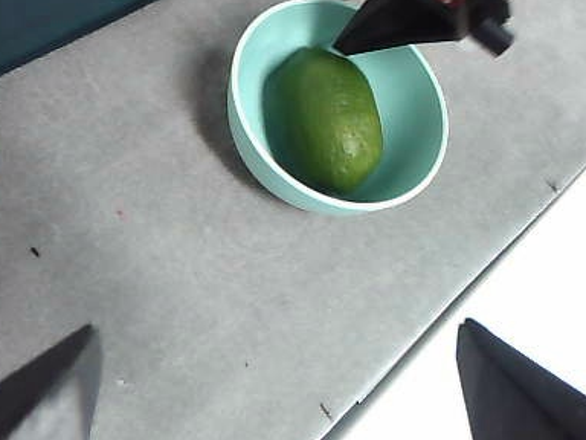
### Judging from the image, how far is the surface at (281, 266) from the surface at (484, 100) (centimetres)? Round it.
19cm

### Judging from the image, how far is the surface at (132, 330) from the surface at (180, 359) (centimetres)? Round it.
3cm

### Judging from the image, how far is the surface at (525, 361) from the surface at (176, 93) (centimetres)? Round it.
30cm

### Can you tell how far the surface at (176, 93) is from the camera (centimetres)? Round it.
38cm

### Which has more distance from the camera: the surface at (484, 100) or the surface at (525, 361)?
The surface at (484, 100)

